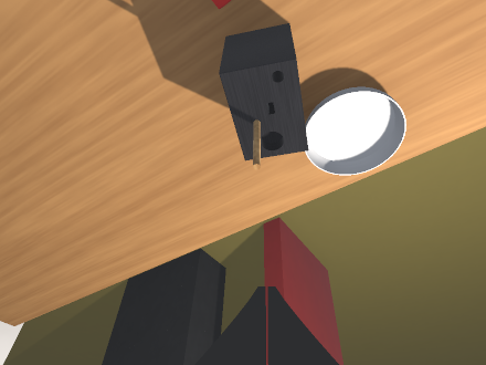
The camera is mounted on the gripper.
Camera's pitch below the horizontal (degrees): 47
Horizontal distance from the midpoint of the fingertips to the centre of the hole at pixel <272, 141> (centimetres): 3
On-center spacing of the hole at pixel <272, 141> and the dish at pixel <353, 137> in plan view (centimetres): 8
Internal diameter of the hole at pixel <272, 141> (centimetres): 2
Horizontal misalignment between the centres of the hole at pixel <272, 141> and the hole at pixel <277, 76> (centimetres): 5
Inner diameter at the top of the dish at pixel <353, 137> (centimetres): 9
